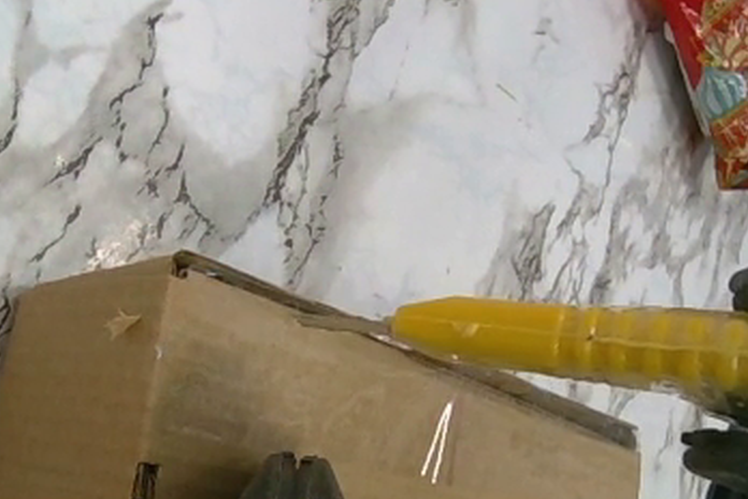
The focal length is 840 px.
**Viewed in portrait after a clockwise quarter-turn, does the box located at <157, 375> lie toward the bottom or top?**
top

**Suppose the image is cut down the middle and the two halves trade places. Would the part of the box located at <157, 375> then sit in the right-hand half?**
yes

